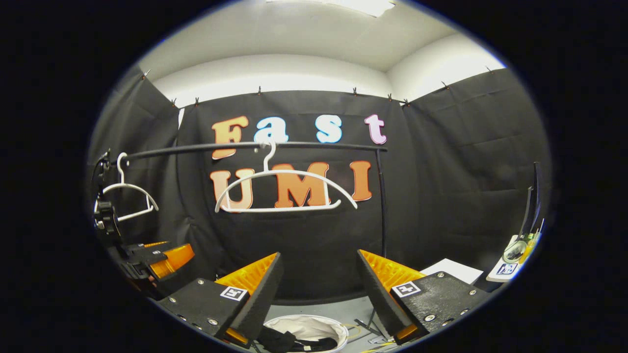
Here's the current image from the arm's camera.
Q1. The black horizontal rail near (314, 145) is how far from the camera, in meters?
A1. 0.528 meters

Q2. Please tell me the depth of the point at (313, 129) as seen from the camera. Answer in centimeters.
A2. 106.7 centimeters

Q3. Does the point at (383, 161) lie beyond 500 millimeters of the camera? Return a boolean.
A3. true

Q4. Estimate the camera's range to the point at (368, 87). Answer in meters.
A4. 1.656 meters

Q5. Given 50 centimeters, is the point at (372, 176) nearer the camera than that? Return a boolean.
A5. false

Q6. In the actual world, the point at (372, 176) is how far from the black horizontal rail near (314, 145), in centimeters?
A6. 76.6 centimeters

